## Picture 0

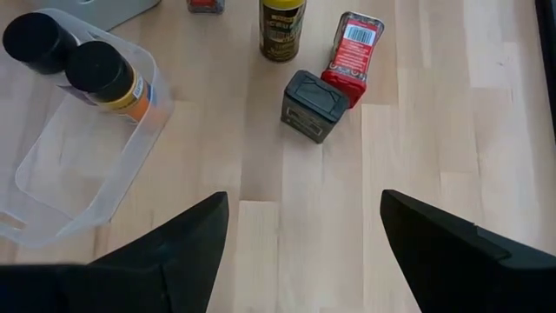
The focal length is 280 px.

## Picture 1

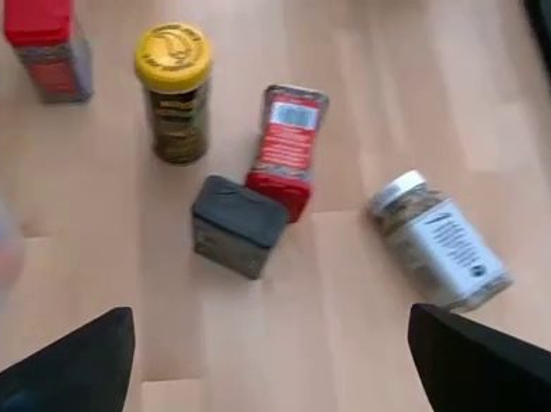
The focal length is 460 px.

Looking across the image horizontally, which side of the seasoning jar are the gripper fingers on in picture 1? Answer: Left.
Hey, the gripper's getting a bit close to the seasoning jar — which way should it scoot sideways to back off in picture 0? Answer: Right.
